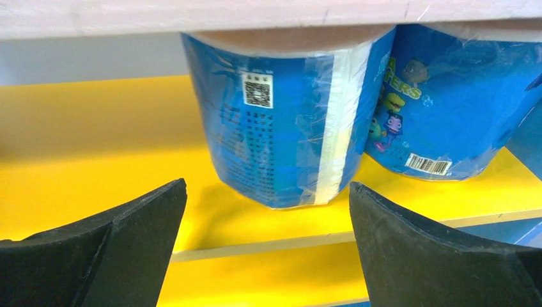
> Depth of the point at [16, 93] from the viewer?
Looks like 10.4 in.
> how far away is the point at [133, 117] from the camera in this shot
That's 9.5 in.
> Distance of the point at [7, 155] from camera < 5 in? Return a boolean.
False
